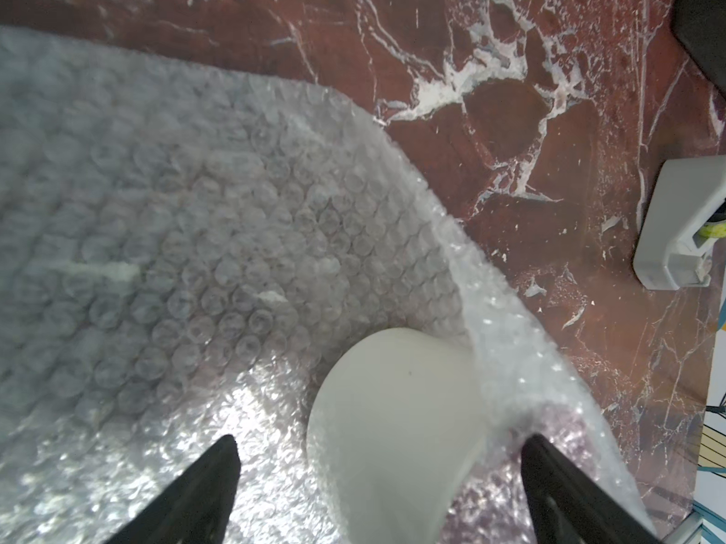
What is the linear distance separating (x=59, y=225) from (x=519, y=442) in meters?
0.15

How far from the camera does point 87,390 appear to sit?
0.349ft

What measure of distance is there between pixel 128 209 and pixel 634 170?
1.216 ft

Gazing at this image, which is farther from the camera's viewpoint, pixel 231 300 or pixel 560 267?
pixel 560 267

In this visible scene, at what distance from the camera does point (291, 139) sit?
0.423 ft

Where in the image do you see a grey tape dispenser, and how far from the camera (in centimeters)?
(683, 221), 26.0 centimeters

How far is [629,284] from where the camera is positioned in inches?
11.16

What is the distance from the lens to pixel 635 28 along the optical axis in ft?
0.81

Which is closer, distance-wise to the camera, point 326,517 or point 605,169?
point 326,517

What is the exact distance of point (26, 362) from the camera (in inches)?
3.90

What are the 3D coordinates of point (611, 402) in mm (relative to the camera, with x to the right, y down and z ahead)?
(241, 118, 286)

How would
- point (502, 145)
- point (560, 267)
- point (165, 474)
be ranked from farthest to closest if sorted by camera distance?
point (560, 267) > point (502, 145) > point (165, 474)

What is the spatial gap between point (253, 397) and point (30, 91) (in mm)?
117

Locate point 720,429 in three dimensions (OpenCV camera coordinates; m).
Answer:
(0.566, 0.233, 0.458)

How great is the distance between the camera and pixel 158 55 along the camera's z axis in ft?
0.35

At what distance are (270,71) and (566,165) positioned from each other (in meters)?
0.21

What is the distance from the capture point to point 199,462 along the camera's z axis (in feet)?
0.27

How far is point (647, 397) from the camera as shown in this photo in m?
0.33
